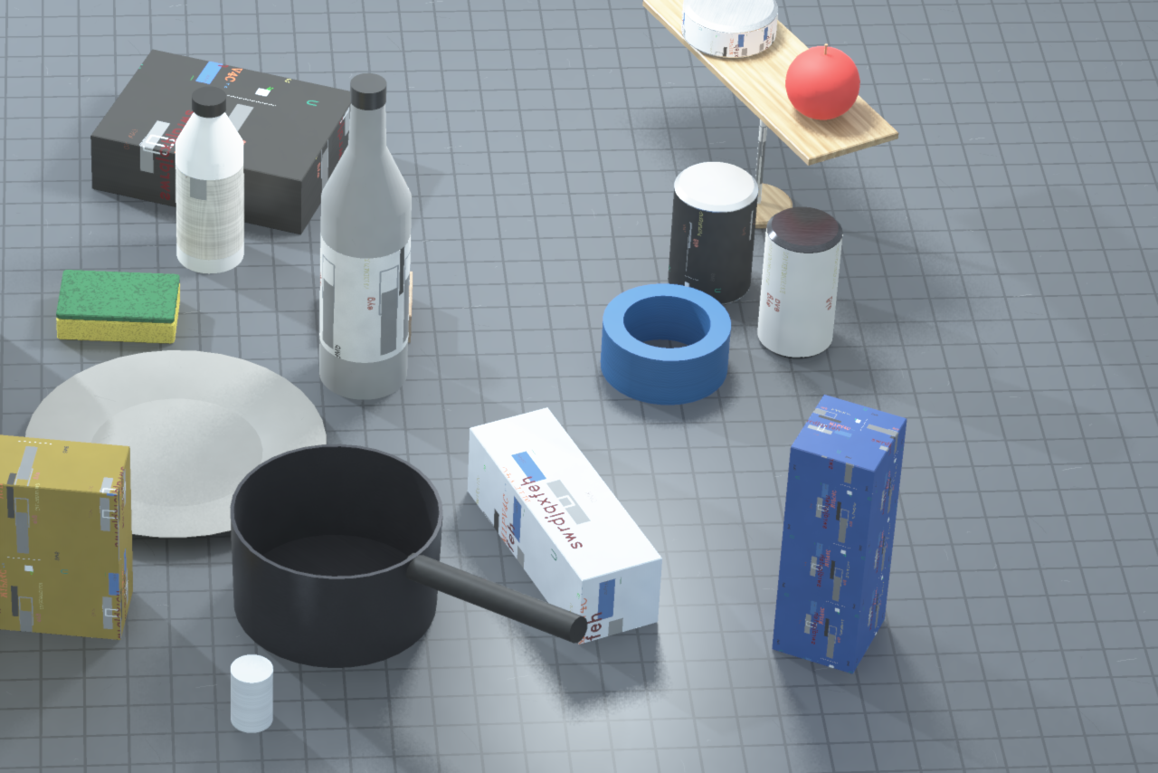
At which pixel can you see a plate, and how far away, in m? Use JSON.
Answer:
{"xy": [182, 430], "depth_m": 3.811}

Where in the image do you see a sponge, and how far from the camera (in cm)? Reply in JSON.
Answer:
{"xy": [118, 306], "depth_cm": 390.5}

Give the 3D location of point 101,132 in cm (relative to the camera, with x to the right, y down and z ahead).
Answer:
(-43.0, -22.9, 405.8)

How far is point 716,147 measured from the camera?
13.741 ft

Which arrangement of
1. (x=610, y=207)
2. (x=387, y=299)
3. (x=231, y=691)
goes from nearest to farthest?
(x=231, y=691) < (x=387, y=299) < (x=610, y=207)

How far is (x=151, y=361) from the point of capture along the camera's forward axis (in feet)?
12.693

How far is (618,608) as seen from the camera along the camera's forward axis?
361.6cm

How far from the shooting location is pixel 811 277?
387.7cm

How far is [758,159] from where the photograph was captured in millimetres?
4075

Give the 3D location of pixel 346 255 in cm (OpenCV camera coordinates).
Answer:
(-19.5, -11.0, 377.3)

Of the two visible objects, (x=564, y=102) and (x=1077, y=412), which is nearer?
(x=1077, y=412)

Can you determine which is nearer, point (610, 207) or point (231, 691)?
point (231, 691)

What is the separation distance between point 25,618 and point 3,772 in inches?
6.54

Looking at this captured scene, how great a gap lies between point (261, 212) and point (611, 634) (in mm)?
630

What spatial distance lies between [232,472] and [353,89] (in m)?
0.340

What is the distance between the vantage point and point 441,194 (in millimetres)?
4109

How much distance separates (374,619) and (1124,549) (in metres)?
0.645

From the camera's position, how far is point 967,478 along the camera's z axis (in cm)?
381.3

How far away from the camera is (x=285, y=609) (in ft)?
11.672
